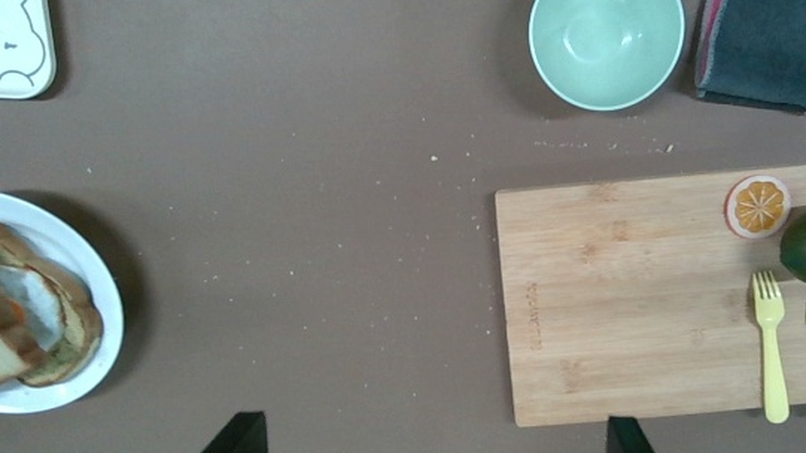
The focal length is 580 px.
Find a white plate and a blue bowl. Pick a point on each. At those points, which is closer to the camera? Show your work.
White plate: pixel (54, 240), depth ≈ 52.6 cm
Blue bowl: pixel (607, 17), depth ≈ 47.8 cm
Comparison: 47.8 < 52.6
Closer: blue bowl
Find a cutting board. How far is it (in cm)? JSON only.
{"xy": [627, 273], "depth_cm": 52.9}
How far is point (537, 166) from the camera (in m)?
0.52
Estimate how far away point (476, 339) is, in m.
0.56
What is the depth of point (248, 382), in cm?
57.9
